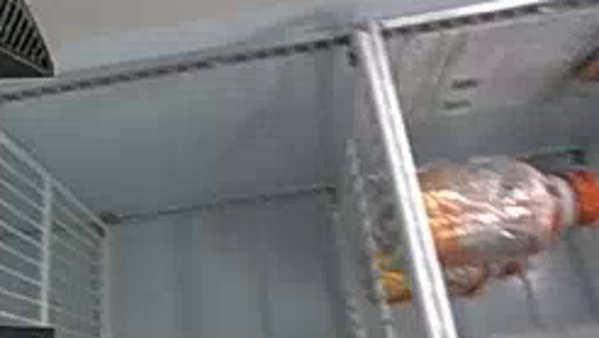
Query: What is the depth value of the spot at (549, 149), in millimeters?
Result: Around 629 mm.
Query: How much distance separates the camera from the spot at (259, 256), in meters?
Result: About 0.629 m.
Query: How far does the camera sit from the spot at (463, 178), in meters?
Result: Looks like 0.347 m.
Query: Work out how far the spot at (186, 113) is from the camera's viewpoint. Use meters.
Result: The spot at (186, 113) sits about 0.429 m away.
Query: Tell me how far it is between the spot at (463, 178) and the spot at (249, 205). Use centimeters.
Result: Somewhere around 34.1 cm.
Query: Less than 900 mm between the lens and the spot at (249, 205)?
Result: yes
